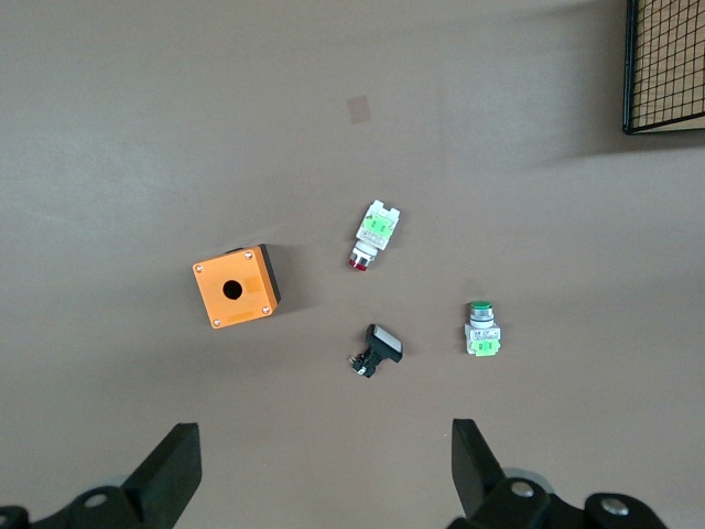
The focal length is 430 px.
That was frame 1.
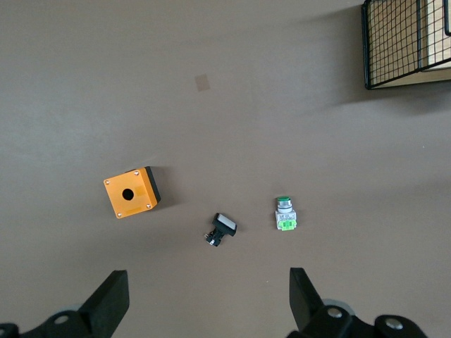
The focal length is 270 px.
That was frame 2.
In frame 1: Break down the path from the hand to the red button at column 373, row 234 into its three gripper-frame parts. Right: 31mm, up: 73mm, forward: 344mm.
